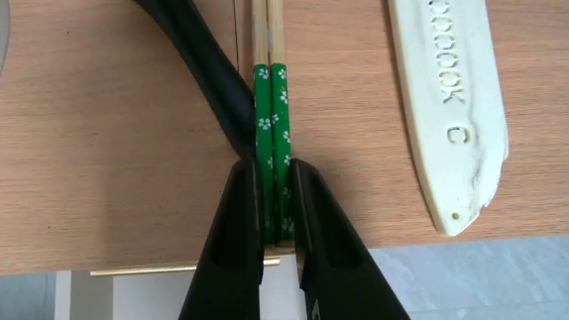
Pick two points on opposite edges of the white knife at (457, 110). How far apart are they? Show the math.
True size ~ 5.0 cm
Endpoints: (405, 120), (503, 103)
Size in the image = sqrt((503 - 405)**2 + (120 - 103)**2) = 99 px
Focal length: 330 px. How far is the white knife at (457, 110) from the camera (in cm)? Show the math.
Distance = focal length * true size / size in the image = 330 * 5.0 / 99 = 16.7 cm
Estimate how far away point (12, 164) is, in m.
0.155
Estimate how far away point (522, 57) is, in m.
0.183
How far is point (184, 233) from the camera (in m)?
0.151
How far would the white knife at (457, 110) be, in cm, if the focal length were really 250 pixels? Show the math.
Distance = focal length * true size / size in the image = 250 * 5.0 / 99 = 12.6 cm
